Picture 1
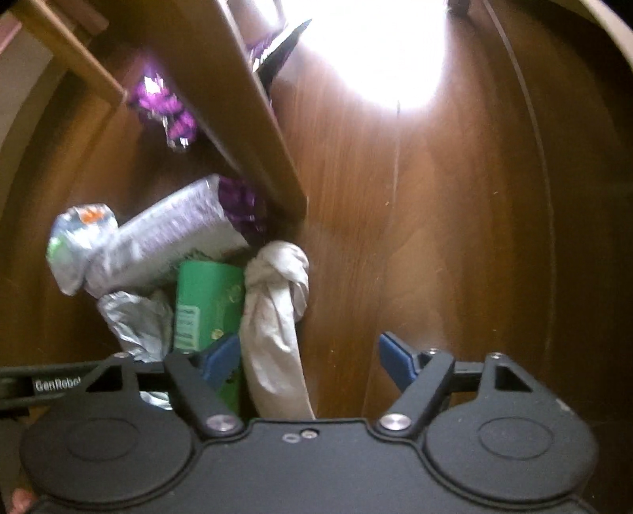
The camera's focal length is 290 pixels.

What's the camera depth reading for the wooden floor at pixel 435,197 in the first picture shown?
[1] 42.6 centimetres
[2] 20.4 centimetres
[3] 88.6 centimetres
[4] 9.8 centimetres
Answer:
[2] 20.4 centimetres
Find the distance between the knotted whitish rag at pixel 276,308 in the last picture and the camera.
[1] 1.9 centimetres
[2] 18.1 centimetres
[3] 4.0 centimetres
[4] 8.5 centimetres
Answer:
[2] 18.1 centimetres
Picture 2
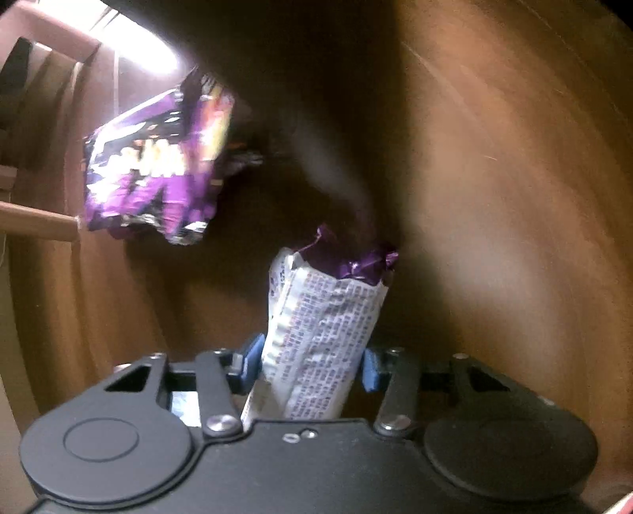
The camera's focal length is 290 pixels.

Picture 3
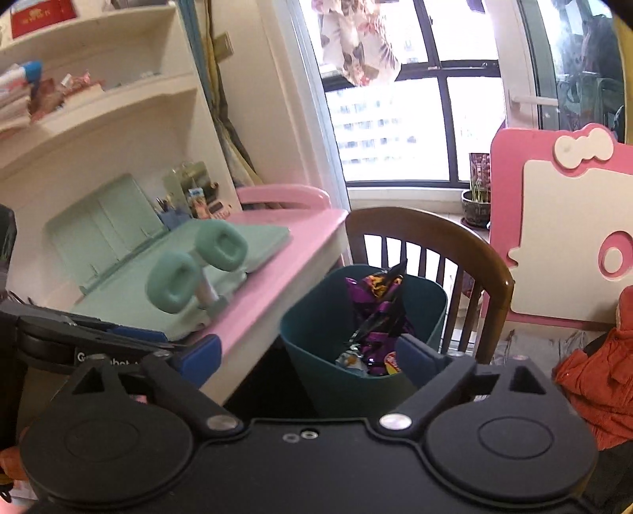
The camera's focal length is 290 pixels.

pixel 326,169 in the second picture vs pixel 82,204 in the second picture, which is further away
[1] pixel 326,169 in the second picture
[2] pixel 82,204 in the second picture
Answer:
[2] pixel 82,204 in the second picture
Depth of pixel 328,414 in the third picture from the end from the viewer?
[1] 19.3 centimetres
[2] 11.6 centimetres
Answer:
[1] 19.3 centimetres
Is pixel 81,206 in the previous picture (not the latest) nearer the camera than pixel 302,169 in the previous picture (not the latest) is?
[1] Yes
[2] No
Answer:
[2] No
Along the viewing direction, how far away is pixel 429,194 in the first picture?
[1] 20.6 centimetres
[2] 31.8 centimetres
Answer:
[1] 20.6 centimetres
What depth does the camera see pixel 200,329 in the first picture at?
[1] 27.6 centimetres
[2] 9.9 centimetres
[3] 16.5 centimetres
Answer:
[3] 16.5 centimetres
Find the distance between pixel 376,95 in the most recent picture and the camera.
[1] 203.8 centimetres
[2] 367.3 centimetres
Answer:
[1] 203.8 centimetres
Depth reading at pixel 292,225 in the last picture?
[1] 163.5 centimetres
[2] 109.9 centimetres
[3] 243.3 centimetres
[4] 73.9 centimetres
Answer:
[4] 73.9 centimetres
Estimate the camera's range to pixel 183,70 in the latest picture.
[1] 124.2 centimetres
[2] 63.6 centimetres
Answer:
[2] 63.6 centimetres
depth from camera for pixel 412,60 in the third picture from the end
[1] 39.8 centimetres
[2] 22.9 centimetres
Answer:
[2] 22.9 centimetres
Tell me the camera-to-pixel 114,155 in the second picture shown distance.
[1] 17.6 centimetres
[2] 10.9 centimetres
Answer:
[1] 17.6 centimetres
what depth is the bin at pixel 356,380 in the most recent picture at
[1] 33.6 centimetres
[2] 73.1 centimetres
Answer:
[1] 33.6 centimetres
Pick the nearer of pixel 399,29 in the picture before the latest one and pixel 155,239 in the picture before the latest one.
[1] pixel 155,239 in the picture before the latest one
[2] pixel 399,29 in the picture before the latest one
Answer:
[2] pixel 399,29 in the picture before the latest one
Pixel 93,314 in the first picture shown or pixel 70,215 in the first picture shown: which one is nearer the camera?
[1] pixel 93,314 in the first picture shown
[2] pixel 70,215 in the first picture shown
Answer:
[2] pixel 70,215 in the first picture shown
